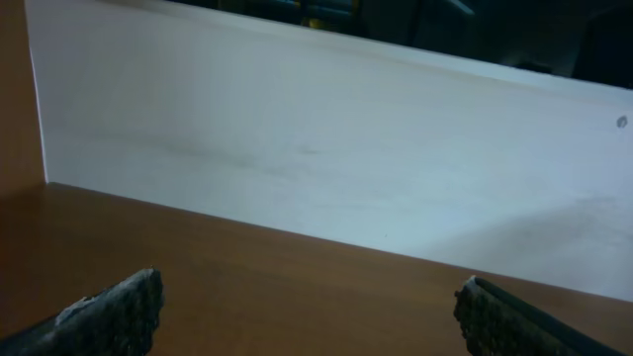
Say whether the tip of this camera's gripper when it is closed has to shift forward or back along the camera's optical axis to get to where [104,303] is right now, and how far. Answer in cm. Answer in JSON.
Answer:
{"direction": "back", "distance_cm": 2.2}

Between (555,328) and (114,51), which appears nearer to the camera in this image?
(555,328)

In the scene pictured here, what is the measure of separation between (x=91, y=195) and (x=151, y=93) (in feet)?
0.799

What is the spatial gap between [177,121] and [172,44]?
0.134 metres

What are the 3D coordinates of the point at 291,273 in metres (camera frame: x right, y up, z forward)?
(-0.042, -0.152, 0.514)

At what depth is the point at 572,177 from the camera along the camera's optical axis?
0.579m

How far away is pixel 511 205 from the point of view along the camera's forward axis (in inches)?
23.65

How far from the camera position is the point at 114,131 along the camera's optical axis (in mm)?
617

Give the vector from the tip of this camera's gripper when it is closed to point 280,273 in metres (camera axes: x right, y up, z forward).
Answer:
(-0.057, -0.116, 0.413)

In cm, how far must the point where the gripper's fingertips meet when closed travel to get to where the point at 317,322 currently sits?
35.7

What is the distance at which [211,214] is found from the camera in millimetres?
650

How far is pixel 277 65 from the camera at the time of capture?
56.4cm

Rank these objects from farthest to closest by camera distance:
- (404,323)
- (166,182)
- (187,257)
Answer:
1. (166,182)
2. (187,257)
3. (404,323)

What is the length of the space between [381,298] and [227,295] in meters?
0.230

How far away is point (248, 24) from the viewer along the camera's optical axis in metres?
0.549

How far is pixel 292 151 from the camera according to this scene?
1.978 feet

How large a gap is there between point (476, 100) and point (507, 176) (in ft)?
0.508

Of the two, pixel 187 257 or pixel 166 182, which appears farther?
pixel 166 182

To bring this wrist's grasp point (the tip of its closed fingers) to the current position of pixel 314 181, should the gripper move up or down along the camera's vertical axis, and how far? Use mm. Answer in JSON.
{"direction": "up", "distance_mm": 28}

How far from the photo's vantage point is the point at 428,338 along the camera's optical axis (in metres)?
0.429

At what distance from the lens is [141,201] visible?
2.145ft

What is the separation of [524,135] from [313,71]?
391 millimetres

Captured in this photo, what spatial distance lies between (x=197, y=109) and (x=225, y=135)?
0.069m

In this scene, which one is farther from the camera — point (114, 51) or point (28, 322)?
point (114, 51)

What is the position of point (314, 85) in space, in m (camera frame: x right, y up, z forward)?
(-0.006, 0.164, 0.568)

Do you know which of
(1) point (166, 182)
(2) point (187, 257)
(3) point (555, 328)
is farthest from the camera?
(1) point (166, 182)

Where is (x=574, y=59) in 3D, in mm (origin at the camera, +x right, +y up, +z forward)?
(461, 213, 570)
